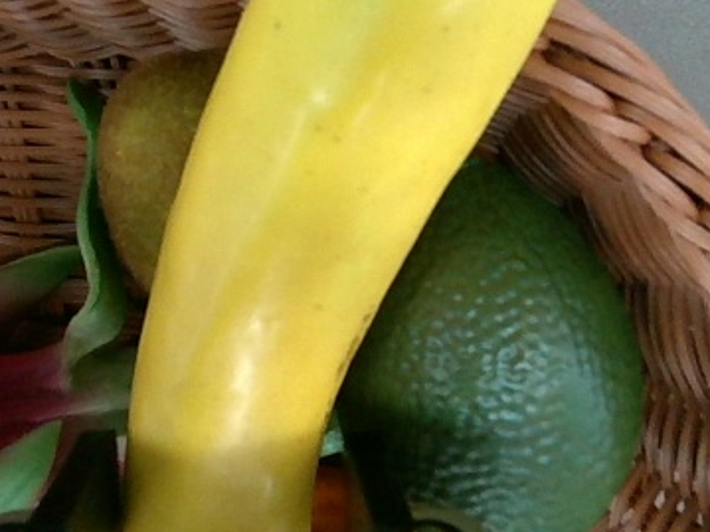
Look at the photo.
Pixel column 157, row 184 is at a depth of 16.2 cm.
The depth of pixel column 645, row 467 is 18.4 cm.
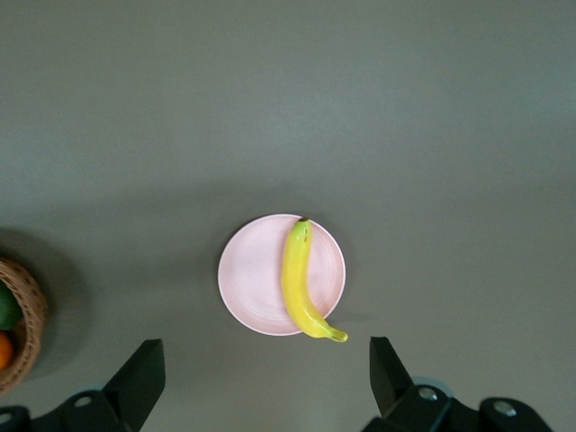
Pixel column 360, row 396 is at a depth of 61.6 cm.
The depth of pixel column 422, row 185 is 55.7 cm.
